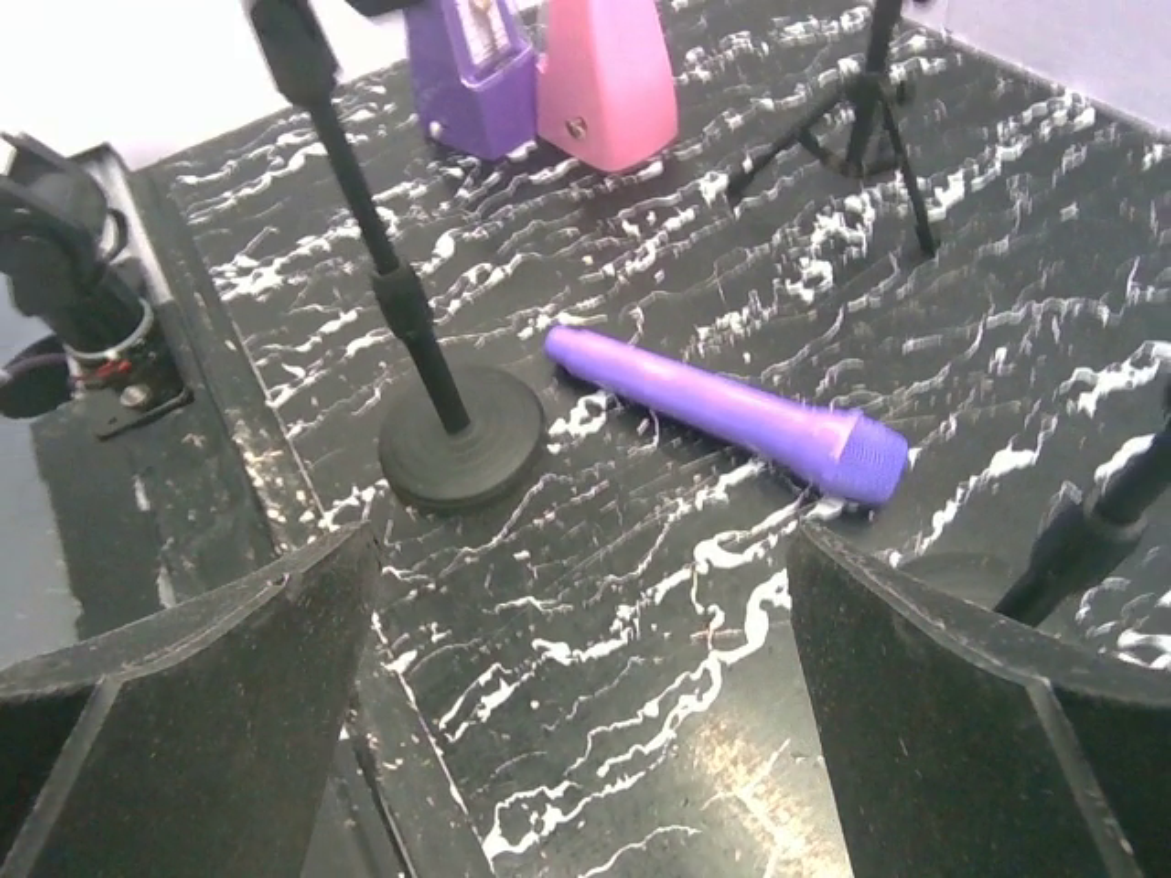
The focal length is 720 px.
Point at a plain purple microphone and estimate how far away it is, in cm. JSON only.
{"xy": [844, 452], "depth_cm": 38.0}
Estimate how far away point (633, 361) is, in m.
0.454
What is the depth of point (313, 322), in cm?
55.3
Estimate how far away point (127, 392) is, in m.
0.525
